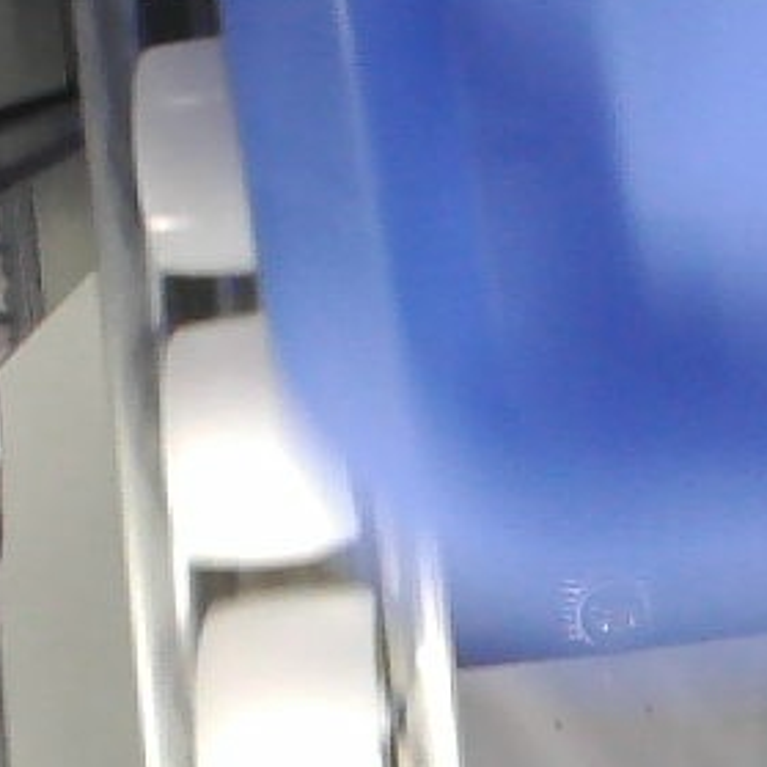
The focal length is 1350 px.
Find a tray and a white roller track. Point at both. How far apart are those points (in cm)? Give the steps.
Tray: at (732, 31), depth ≈ 21.7 cm
White roller track: at (251, 468), depth ≈ 20.6 cm
Difference in the image plane ≈ 10.1 cm
Depth difference = 21.7 − 20.6 = 1.1 cm
Distance = √(difference in the image plane² + depth difference²) = √(10.1² + 1.1²) = 10.2 cm
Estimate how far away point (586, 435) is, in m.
0.211
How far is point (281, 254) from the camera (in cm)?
14.7
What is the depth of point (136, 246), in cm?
22.2
